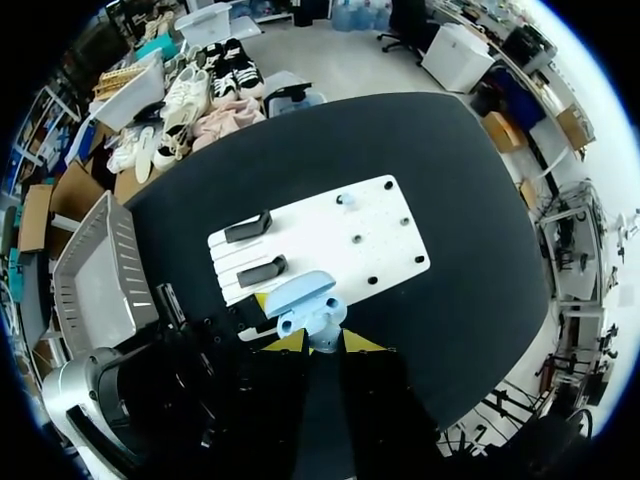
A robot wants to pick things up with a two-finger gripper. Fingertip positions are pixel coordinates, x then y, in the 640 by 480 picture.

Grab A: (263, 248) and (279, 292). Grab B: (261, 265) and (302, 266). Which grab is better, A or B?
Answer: A

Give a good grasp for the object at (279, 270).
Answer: [[259, 258], [271, 287]]

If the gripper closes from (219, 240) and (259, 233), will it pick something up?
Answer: No

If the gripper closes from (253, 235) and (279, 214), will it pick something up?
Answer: No

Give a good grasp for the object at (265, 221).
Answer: [[247, 218], [256, 245]]

